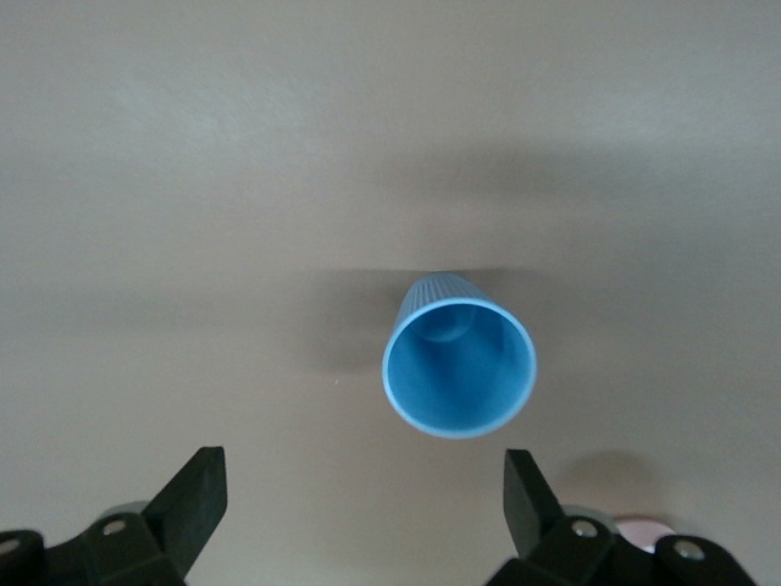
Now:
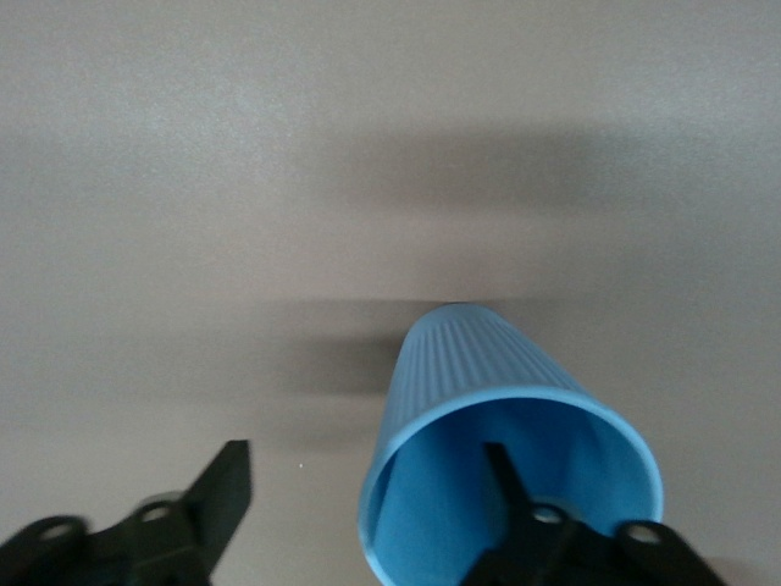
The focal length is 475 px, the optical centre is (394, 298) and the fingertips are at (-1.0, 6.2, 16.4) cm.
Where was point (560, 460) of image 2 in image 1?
[493, 361]
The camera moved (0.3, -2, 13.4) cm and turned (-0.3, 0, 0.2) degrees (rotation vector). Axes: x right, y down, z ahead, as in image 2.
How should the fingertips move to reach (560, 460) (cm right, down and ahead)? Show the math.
Same point in image 1: (493, 361)
Lens distortion: small
Corrected for the turn = (493, 361) rotated by (0.3, 0, -0.2) degrees = (493, 358)
Parallax in y = 358 - 460 = -102 px
Pixels from centre = 358 - 298 = 60 px
Depth = (focal length × move down - pixels from centre × move ahead) / parallax = (475 × (-2) - 60 × 13.4) / (-102) = (-950 - 804) / (-102) = -1754 / (-102) = 17.2 cm
Right of the camera = (x - centre x) × depth / focal length = (560 - 394) × 17.2 / 475 = 6.0 cm
Down from the camera = (y - centre y) × depth / focal length = (460 - 298) × 17.2 / 475 = 5.9 cm
From the fingertips = (right, down, depth) - fingertips = (6.0, 5.9, 17.2) - (-1.0, 6.2, 16.4) = (7.0, -0.3, 0.8) cm
Between the fingers? no
